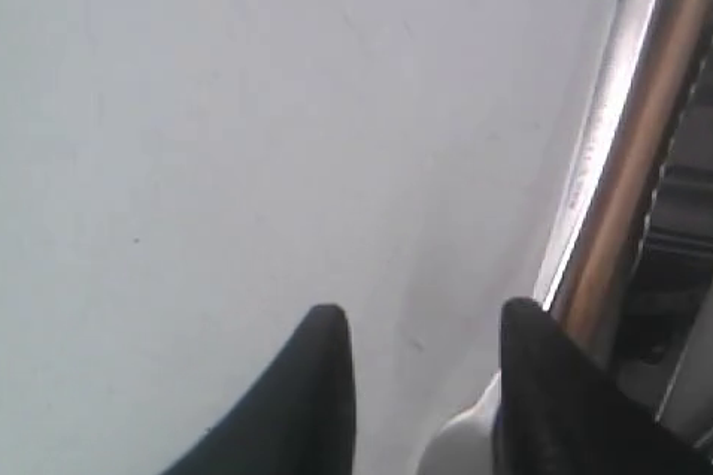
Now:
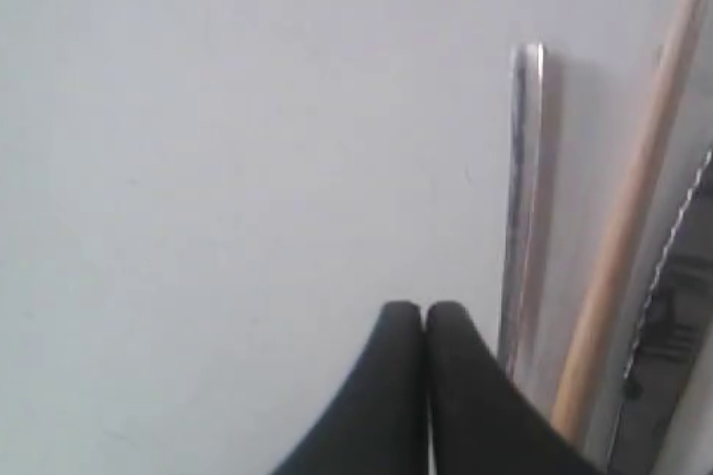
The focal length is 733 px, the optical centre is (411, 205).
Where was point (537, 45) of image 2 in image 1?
out of view
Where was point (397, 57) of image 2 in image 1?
out of view
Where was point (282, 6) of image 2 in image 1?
out of view
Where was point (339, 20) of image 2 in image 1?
out of view
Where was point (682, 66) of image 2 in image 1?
out of view
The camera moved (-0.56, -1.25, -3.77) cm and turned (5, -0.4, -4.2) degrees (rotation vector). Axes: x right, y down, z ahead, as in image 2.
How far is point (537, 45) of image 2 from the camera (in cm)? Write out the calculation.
In image 1: out of view, so can't triangulate
Depth by eye ≈ 18.1 cm
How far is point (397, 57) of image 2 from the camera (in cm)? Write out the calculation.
In image 1: out of view, so can't triangulate
Depth by eye ≈ 18.4 cm
